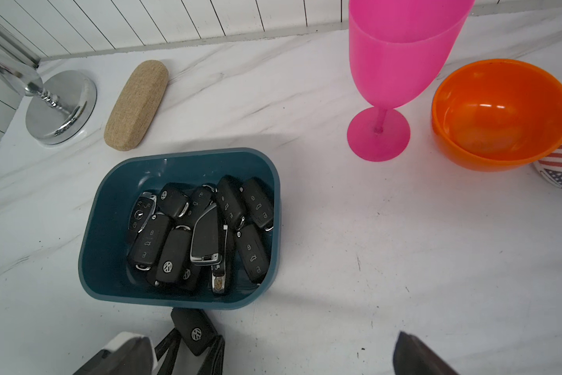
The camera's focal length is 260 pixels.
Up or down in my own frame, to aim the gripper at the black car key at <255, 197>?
down
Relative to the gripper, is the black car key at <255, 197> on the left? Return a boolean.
True
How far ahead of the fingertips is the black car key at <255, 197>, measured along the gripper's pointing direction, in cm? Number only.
23.6
